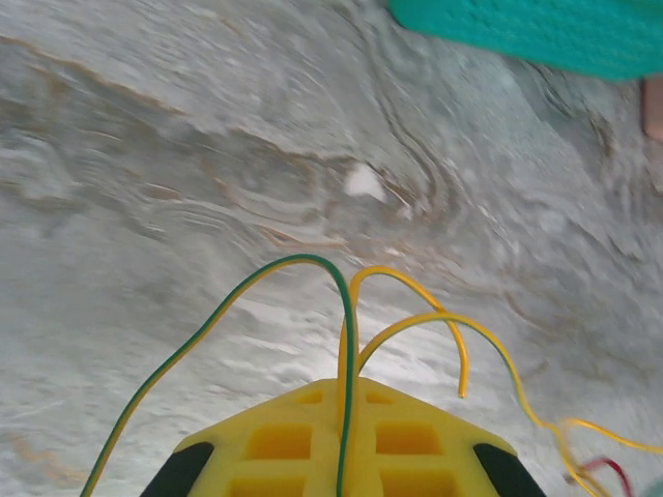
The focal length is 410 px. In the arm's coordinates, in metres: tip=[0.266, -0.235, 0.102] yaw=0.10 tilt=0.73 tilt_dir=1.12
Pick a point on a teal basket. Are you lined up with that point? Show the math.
Teal basket: pixel (602, 38)
Going straight down, the gripper lands at: (254, 362)
Gap right in the picture ≈ 0.175 m
Gap up in the picture ≈ 0.169 m
Picture right, in the arm's axes = (cos(yaw), sin(yaw)) = (cos(0.10), sin(0.10)) = (0.995, 0.100)
Picture up, in the arm's axes = (-sin(yaw), cos(yaw)) = (-0.100, 0.995)
Move = gap right × picture right + gap up × picture up = 0.175 × (0.995, 0.100) + 0.169 × (-0.100, 0.995) = (0.157, 0.186) m
New position = tip + move = (0.266, -0.235) + (0.157, 0.186) = (0.423, -0.049) m
Length of the move = √(0.157² + 0.186²) = 0.243 m
Lined up (within 0.02 m)? 0.243 ≥ 0.02, so no
